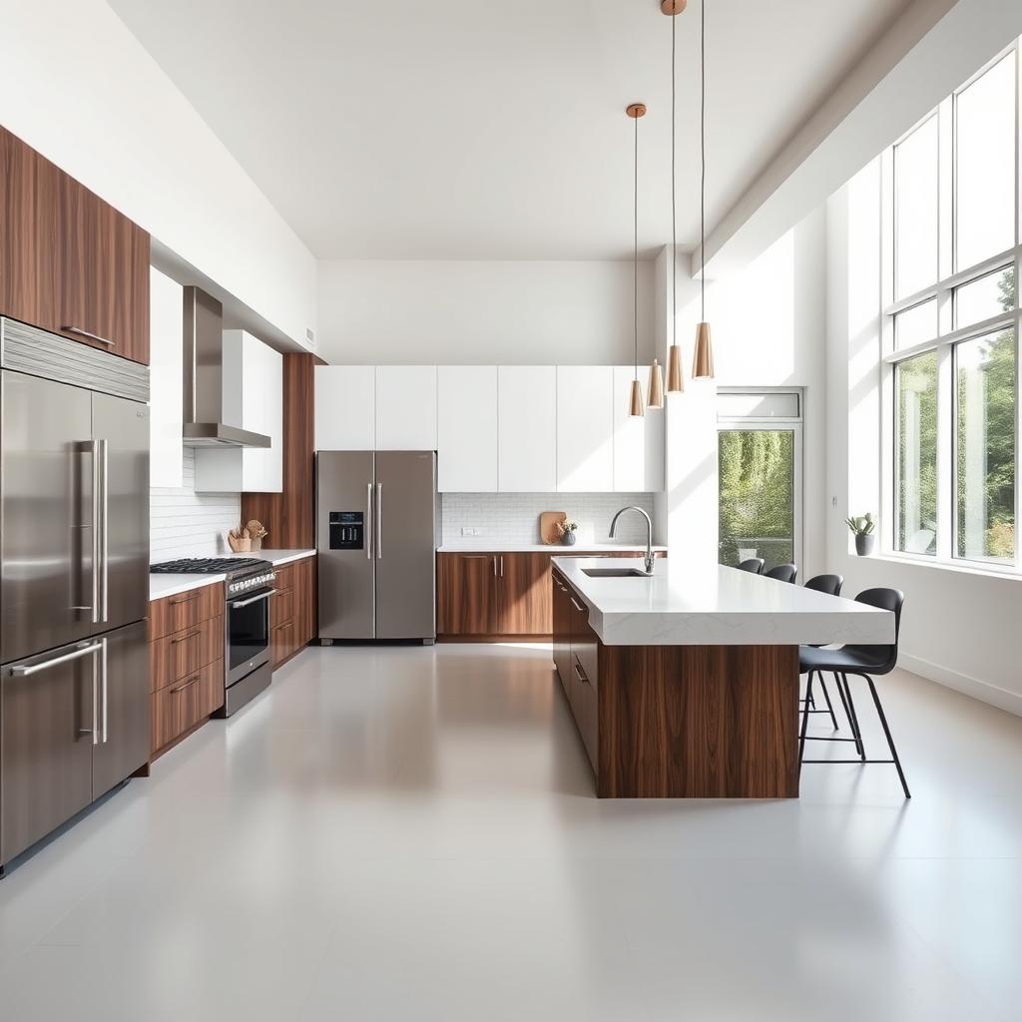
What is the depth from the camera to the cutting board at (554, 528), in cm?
702.0
